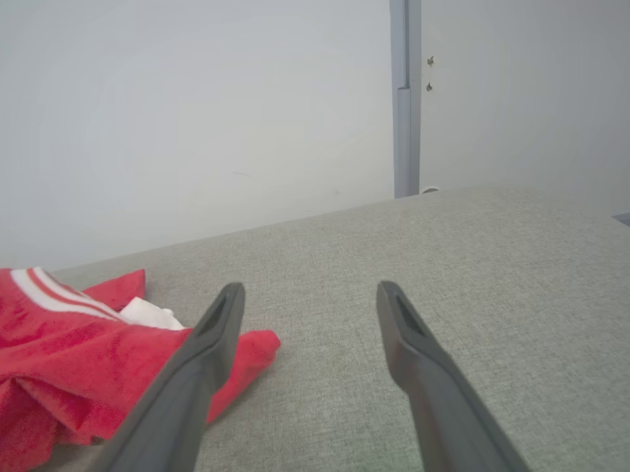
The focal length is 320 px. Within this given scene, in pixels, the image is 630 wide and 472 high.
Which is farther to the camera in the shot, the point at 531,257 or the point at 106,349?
the point at 531,257

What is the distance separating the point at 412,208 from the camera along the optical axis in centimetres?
36.0

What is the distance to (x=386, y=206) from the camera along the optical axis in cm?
37.3

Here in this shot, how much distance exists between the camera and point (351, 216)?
0.360m

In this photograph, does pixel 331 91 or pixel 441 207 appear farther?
pixel 331 91

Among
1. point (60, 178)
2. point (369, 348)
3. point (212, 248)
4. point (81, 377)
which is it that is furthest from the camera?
point (60, 178)

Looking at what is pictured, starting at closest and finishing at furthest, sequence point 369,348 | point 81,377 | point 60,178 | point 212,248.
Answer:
point 81,377, point 369,348, point 212,248, point 60,178

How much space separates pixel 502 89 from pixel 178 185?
0.583 metres

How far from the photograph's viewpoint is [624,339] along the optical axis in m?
0.186

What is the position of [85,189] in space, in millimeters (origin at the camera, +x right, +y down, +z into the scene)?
(-347, -71, 473)

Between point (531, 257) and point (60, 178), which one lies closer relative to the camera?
point (531, 257)

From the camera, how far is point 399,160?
608 millimetres

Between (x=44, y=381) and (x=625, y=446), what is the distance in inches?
10.25

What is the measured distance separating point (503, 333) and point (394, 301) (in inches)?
5.74

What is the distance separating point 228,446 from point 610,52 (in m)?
0.843

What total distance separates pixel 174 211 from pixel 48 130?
0.653 feet

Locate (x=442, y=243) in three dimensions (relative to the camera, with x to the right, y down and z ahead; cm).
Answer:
(11.2, 0.7, 28.9)

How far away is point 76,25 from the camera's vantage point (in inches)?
14.84

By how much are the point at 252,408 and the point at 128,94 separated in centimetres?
43.9

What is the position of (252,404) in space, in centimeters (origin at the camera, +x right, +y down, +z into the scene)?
(-3.6, 9.6, 18.2)

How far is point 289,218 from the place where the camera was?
560mm

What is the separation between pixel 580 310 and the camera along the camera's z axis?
0.207m

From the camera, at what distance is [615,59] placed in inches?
23.20
